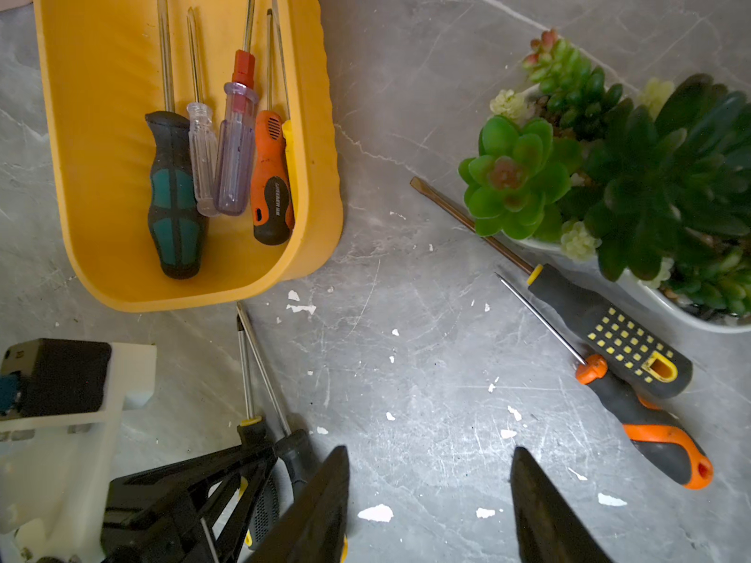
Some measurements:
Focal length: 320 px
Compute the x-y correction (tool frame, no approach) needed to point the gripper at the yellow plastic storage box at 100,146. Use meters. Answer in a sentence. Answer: Lining up the fingers on the yellow plastic storage box at 100,146 means moving them 0.218 metres left and 0.069 metres up.
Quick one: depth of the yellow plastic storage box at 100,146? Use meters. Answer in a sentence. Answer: The photo places the yellow plastic storage box at 100,146 at a depth of 0.214 metres.
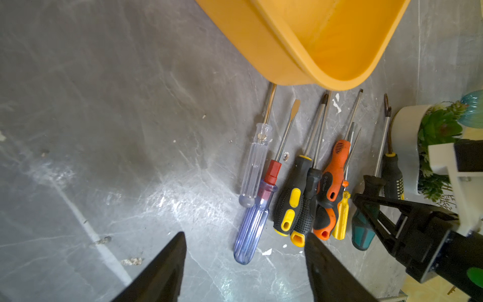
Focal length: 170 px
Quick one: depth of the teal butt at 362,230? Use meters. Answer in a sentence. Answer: The photo places the teal butt at 362,230 at a depth of 0.260 metres.
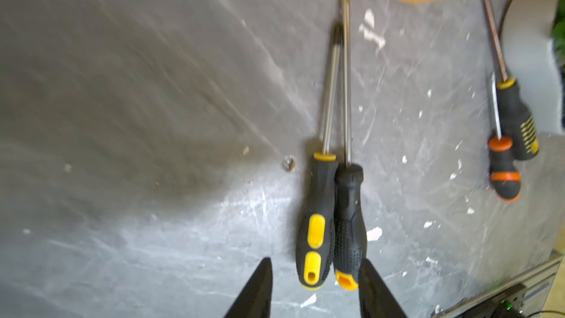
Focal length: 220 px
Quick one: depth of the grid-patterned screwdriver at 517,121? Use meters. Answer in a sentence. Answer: The photo places the grid-patterned screwdriver at 517,121 at a depth of 0.224 metres.
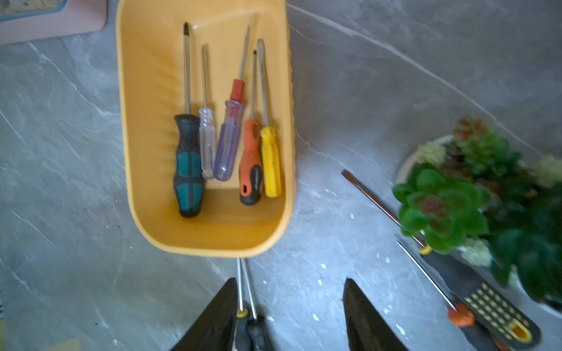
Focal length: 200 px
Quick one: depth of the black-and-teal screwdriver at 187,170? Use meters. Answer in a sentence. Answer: The photo places the black-and-teal screwdriver at 187,170 at a depth of 0.223 metres.
